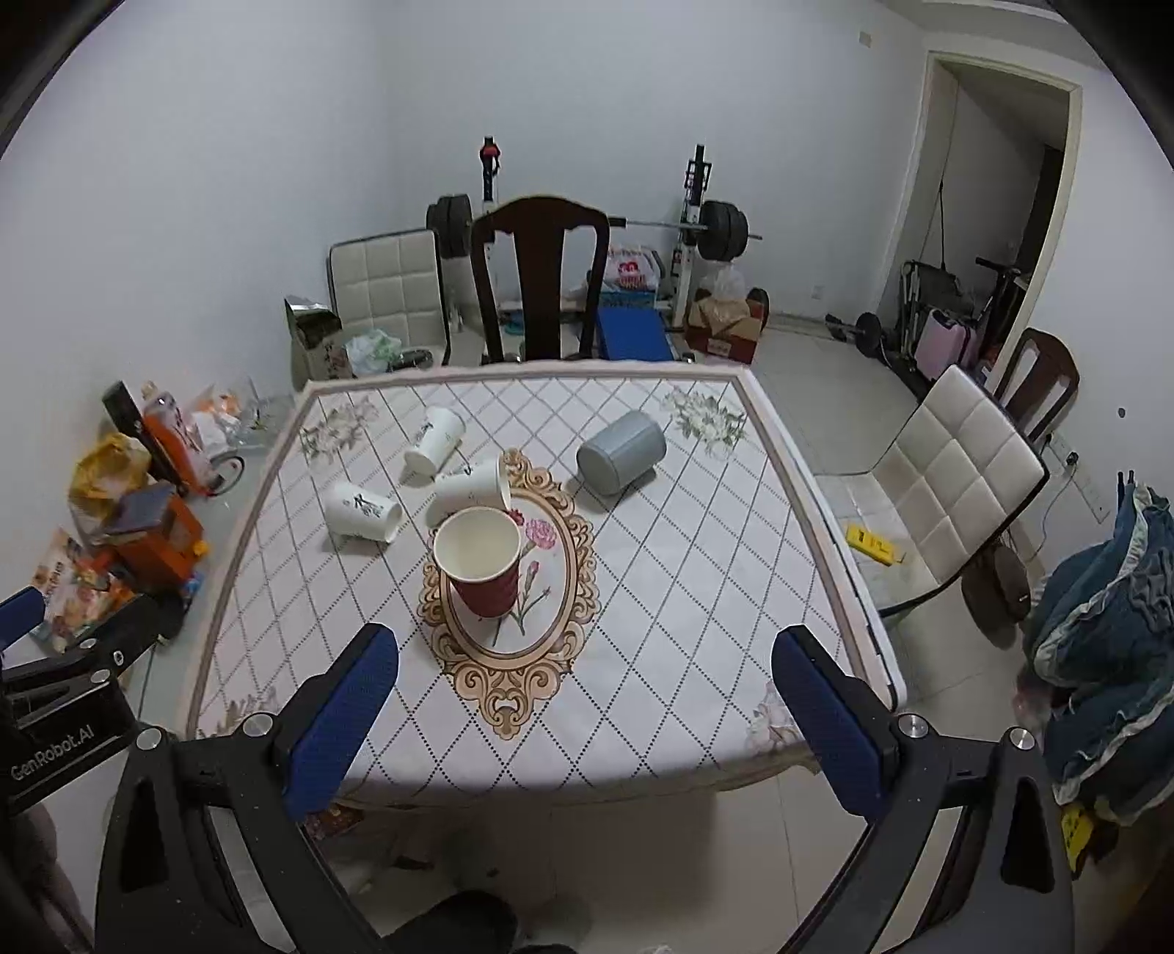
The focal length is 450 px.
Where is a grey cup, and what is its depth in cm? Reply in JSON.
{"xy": [620, 462], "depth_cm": 57.3}
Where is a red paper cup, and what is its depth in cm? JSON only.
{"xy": [480, 561], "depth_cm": 42.5}
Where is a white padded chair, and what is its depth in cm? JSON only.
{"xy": [946, 484], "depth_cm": 83.7}
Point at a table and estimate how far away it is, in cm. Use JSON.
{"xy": [355, 599], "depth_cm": 49.5}
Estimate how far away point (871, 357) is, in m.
2.504
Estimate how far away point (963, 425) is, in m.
0.786
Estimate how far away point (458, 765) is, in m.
0.379
